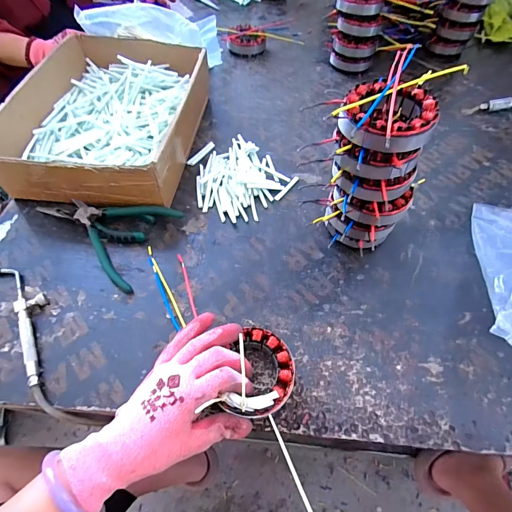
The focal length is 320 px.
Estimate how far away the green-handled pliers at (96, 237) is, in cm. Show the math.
Edge pixels: (39, 211), (181, 211)
True size across the view ≈ 19.0 cm
Apparent size = 181 - 39 = 142 px
Depth = focal length * true size / apparent size = 320 * 19.0 / 142 = 42.8 cm
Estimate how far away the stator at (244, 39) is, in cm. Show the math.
Edge pixels: (226, 41), (266, 41)
True size across the view ≈ 9.0 cm
Apparent size = 266 - 226 = 40 px
Depth = focal length * true size / apparent size = 320 * 9.0 / 40 = 72.0 cm
